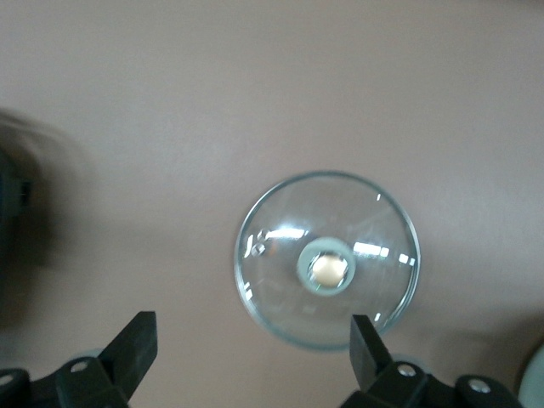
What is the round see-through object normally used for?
Covering a pot or pan
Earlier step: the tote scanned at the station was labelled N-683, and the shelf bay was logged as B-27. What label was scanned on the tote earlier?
The tote was labelled N-683.
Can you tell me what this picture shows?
A round, clear glass lid with a knob in the middle lies on a plain pale surface, with dark gripper fingers at the bottom edge.
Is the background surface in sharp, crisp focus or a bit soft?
A bit soft
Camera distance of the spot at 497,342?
430 mm
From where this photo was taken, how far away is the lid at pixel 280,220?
445 mm
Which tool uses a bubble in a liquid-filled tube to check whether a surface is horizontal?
A spirit level
